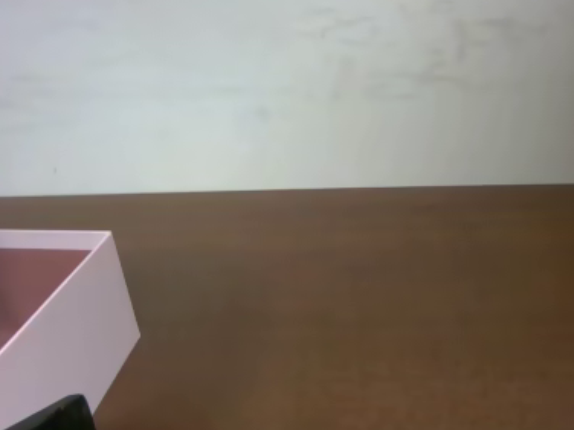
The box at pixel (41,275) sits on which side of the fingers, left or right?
Hmm, left.
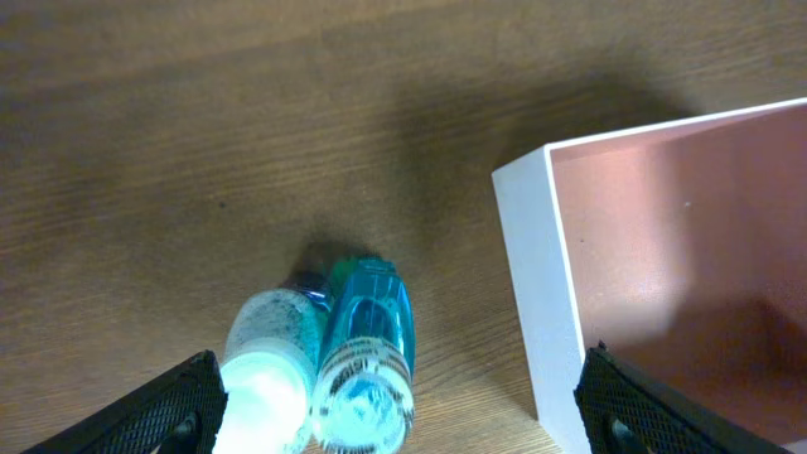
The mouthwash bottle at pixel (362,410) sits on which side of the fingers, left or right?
Hmm, left.
